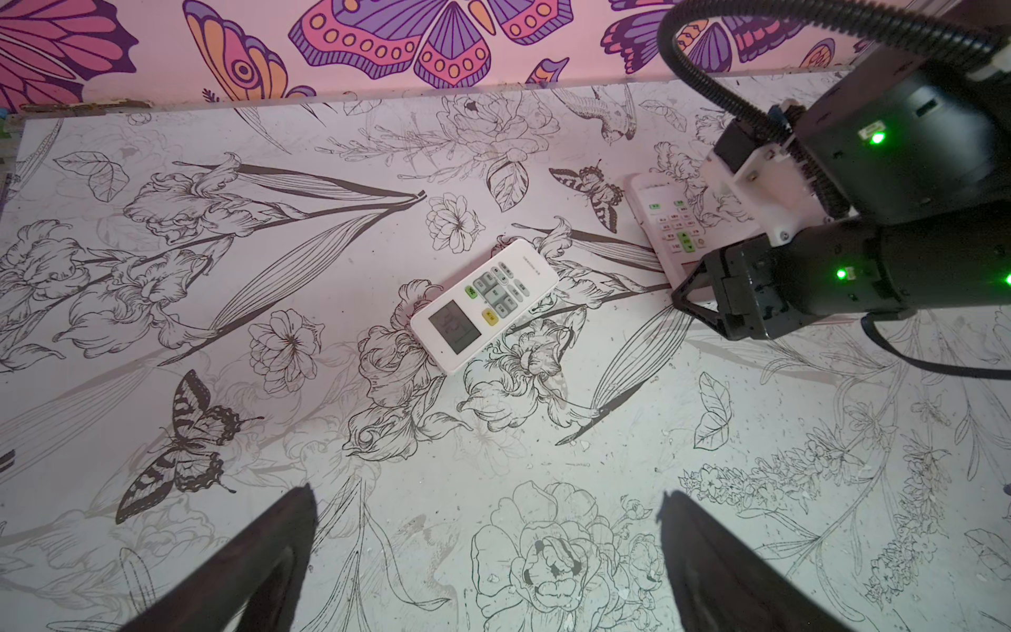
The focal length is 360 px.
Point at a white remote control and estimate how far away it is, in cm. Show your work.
Pixel: (472, 312)
Edges: (426, 349), (543, 257)
Apparent span = sqrt((543 - 426)^2 + (349 - 257)^2) = 149 px
Actual span ≈ 13.1 cm
Distance = focal length * actual span / apparent span = 360 * 13.1 / 149 = 31.7 cm
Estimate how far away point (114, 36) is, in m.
0.316
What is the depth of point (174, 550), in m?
0.220
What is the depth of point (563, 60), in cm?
46.2
